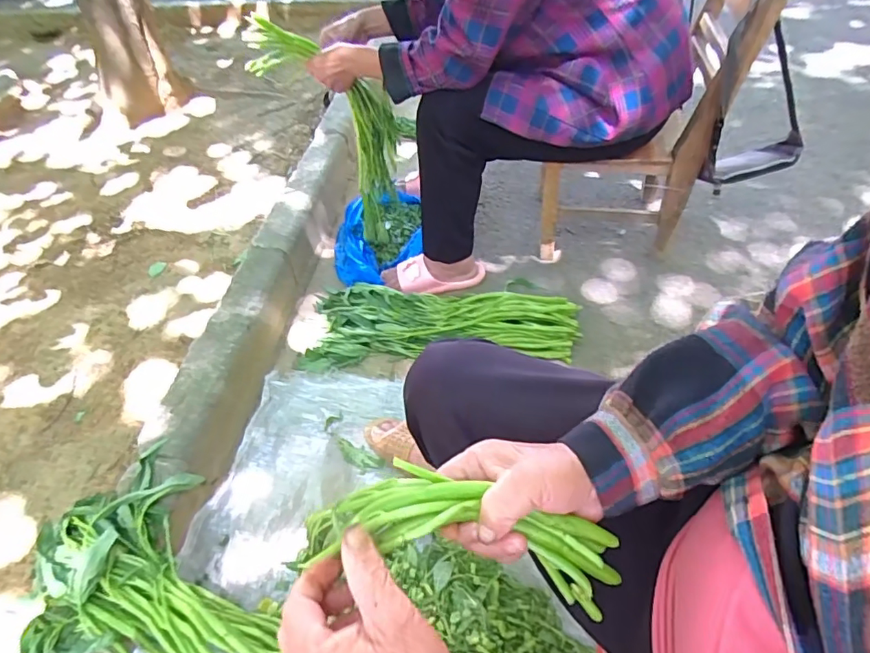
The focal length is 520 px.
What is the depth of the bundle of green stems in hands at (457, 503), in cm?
33.7
